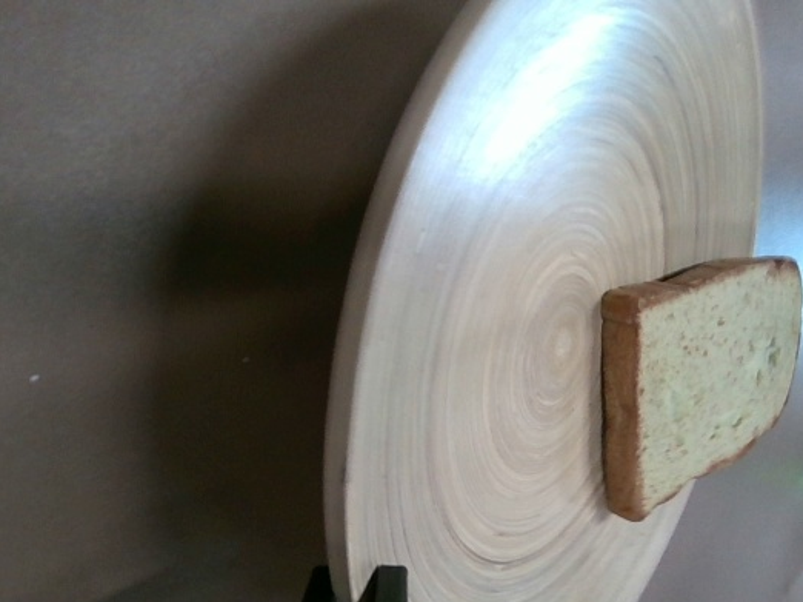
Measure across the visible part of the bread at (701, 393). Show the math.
Real span ~ 10.0 cm
Edge pixels: (701, 265), (701, 474)
Apparent span = 474 - 265 = 209 px
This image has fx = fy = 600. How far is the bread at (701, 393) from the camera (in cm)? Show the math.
Distance from the camera = focal length * real span / apparent span = 600 * 10.0 / 209 = 28.7 cm
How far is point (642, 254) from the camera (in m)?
0.264
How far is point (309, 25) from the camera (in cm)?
17.3
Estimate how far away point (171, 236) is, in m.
0.156
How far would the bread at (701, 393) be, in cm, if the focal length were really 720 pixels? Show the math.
Distance from the camera = focal length * real span / apparent span = 720 * 10.0 / 209 = 34.4 cm
